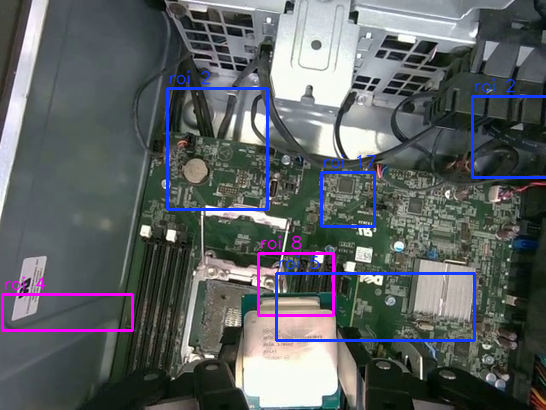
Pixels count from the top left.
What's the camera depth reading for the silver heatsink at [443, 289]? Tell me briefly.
25.9 centimeters from the camera.
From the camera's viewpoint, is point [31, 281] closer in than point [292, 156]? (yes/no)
Yes.
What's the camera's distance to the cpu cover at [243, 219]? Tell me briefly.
The depth is 27.6 centimeters.
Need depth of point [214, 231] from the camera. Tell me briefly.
It's 27.6 centimeters away.
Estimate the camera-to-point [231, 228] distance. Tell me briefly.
It's roughly 27.6 centimeters from the lens.
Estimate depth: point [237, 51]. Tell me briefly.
I'd say 25.9 centimeters.
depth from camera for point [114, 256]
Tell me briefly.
Point [114, 256] sits about 25.0 centimeters away.
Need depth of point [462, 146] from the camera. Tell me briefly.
Point [462, 146] sits about 28.0 centimeters away.
